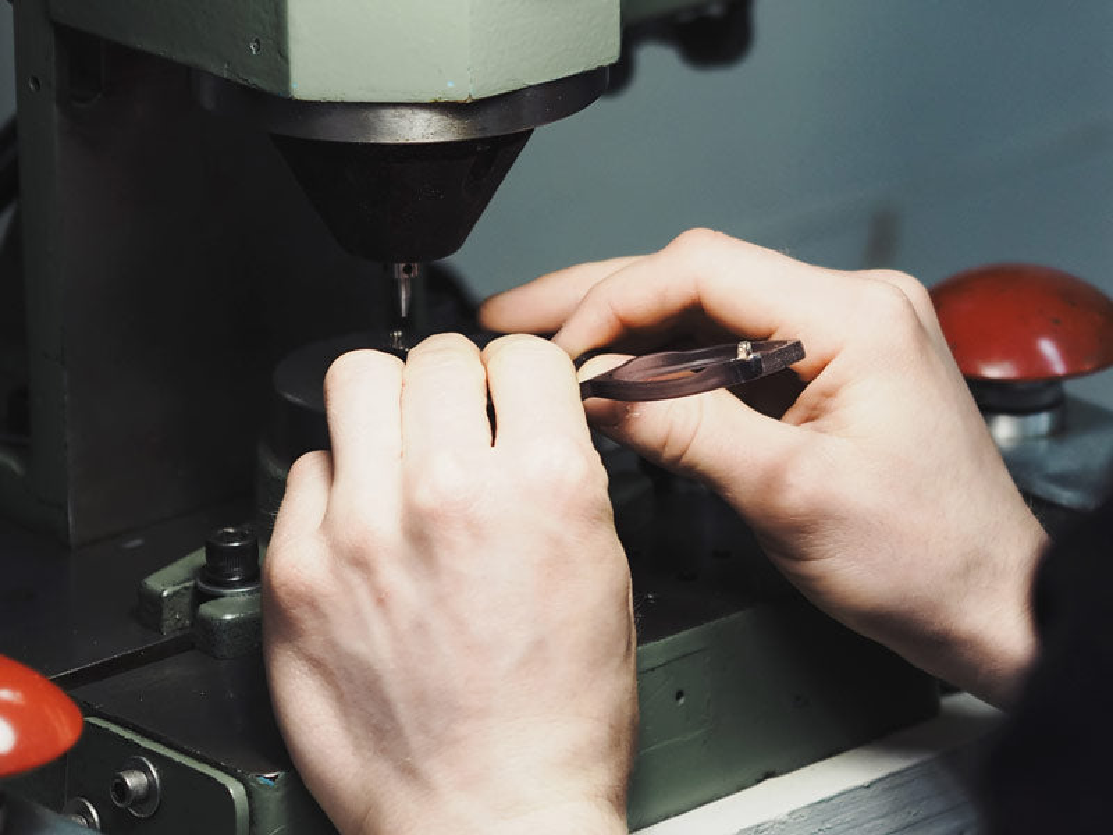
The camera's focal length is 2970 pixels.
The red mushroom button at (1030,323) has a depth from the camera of 0.870 metres.
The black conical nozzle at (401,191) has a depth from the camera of 0.742 metres.
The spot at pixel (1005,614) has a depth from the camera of 0.785 metres.
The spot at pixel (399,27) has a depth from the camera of 0.701 metres.
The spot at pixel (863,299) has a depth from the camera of 0.772 metres.
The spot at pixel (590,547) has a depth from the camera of 0.697 metres.
